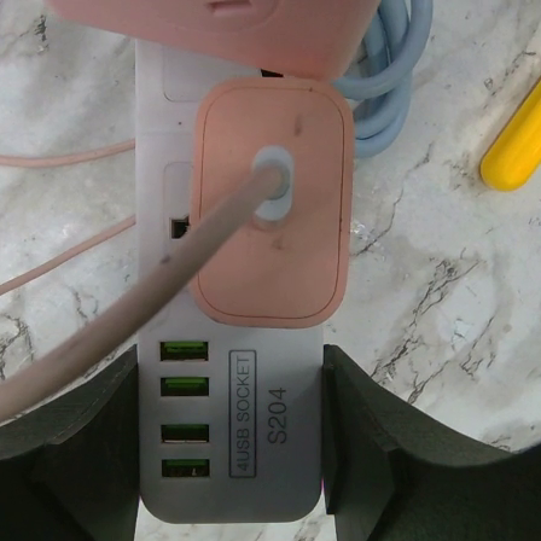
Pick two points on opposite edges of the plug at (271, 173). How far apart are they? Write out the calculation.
Physical size ≈ 4.4 cm
Edges: (265, 326), (276, 78)
Size in the image = sqrt((276 - 265)^2 + (326 - 78)^2) = 248 px
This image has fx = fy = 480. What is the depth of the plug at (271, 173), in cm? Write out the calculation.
Depth = focal length * physical size / size in the image = 480 * 4.4 / 248 = 8.5 cm
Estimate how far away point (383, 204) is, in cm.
19.5
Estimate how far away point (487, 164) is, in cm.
19.0
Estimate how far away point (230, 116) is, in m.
0.08
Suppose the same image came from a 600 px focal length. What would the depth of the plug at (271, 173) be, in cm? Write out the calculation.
Depth = focal length * physical size / size in the image = 600 * 4.4 / 248 = 10.6 cm
